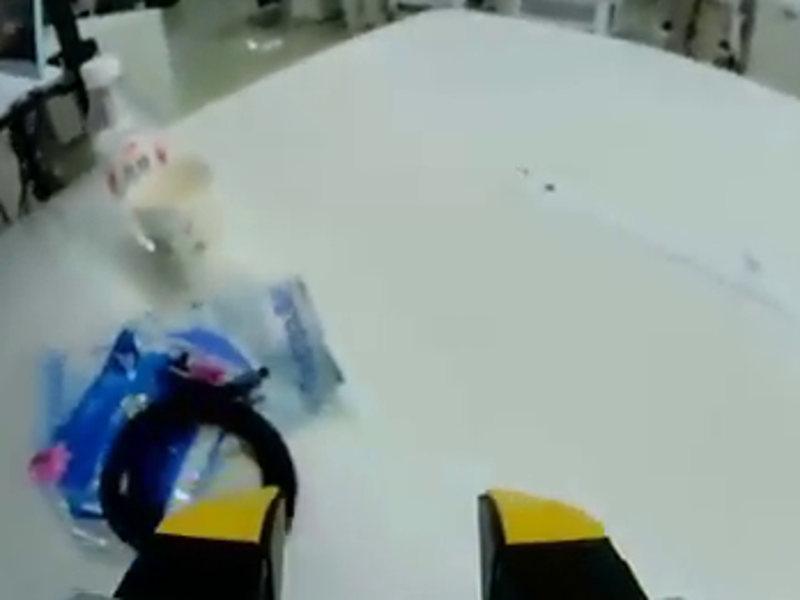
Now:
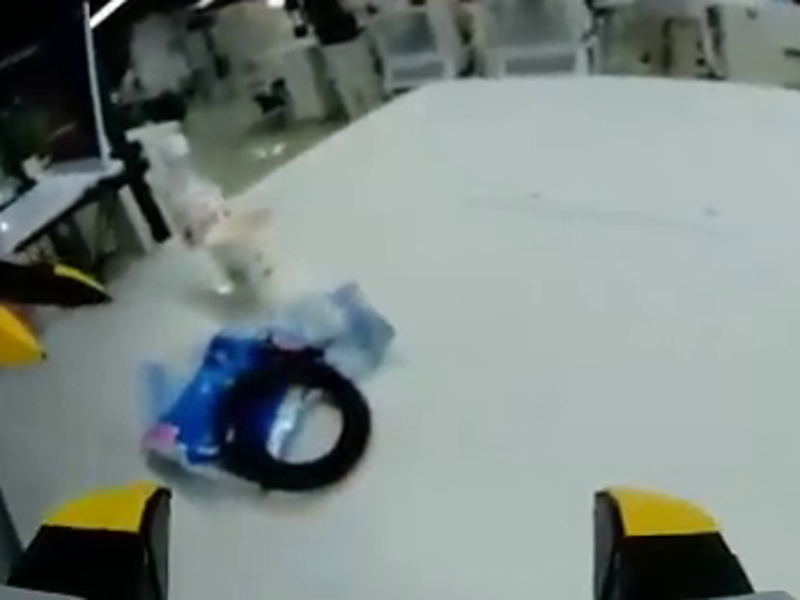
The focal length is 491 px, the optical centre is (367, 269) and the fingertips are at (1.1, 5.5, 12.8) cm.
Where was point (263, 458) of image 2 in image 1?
[159, 524]
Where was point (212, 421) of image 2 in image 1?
[105, 461]
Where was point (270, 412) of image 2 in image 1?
[173, 463]
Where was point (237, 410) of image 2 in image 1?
[135, 452]
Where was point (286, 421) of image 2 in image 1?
[194, 473]
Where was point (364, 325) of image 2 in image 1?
[305, 355]
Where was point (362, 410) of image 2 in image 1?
[285, 469]
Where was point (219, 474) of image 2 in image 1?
[107, 540]
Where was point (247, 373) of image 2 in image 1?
[151, 400]
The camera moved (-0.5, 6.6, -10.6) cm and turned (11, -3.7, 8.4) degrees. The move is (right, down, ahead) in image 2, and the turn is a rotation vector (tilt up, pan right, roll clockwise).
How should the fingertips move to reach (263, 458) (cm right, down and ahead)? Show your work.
In image 1: (159, 524)
Lens distortion: too large to triangulate
Depth ≈ 29.2 cm
Right of the camera ≈ -6.7 cm
Down from the camera ≈ 12.1 cm
Offset = (right, down, depth) − fingertips = (-6.7, 12.1, 29.2) − (1.1, 5.5, 12.8) = (-7.8, 6.6, 16.4) cm
Between the fingers? no
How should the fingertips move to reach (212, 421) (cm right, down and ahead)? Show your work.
In image 1: (105, 461)
Lens distortion: too large to triangulate
Depth ≈ 32.4 cm
Right of the camera ≈ -11.0 cm
Down from the camera ≈ 10.8 cm
Offset = (right, down, depth) − fingertips = (-11.0, 10.8, 32.4) − (1.1, 5.5, 12.8) = (-12.1, 5.3, 19.6) cm
Between the fingers? no
